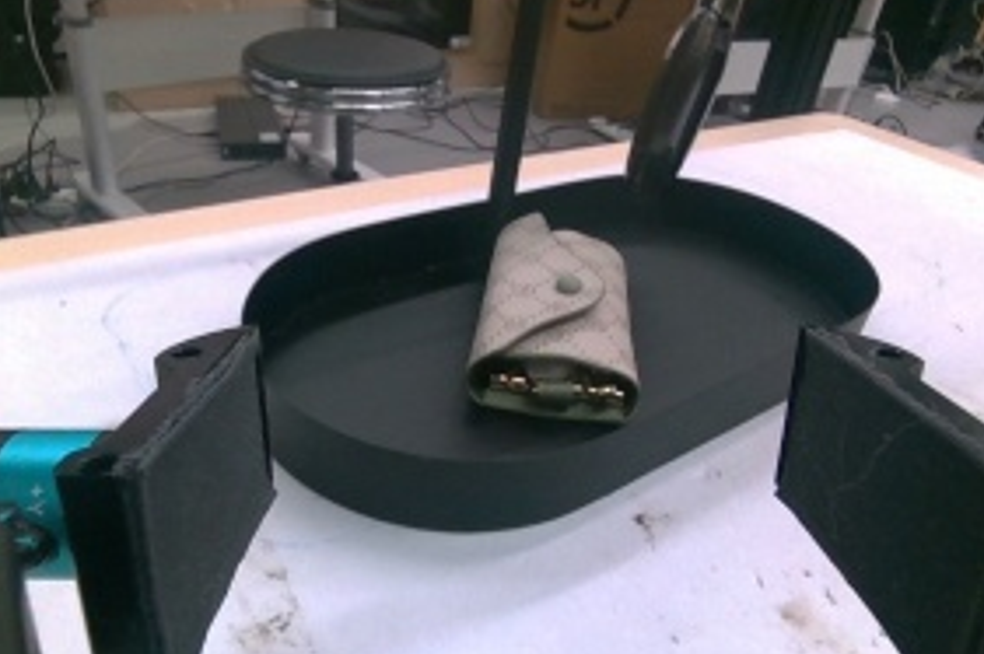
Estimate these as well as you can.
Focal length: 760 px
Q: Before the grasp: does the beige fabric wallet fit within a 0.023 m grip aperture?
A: No.
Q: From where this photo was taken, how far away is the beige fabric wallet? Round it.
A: ~0.28 m.
